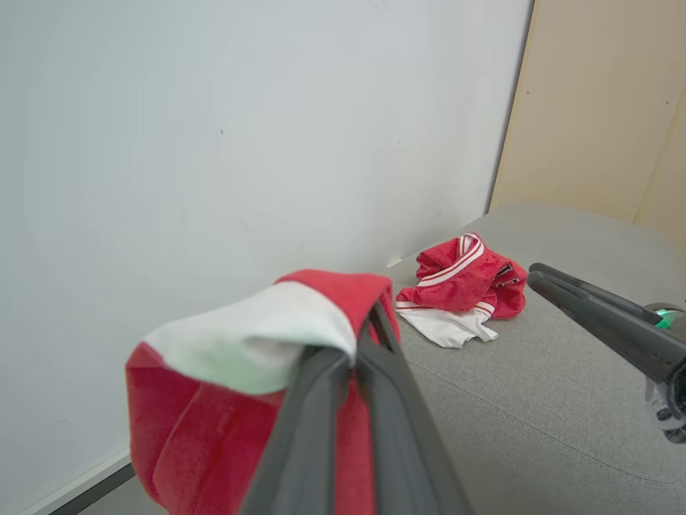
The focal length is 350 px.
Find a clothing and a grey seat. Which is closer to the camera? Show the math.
Clothing: pixel (468, 292), depth: about 52.0 cm
Grey seat: pixel (560, 449), depth: about 39.9 cm
Depths: 39.9 < 52.0
Answer: grey seat
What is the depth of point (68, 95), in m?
0.419
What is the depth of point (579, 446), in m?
0.394
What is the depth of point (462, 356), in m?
0.498
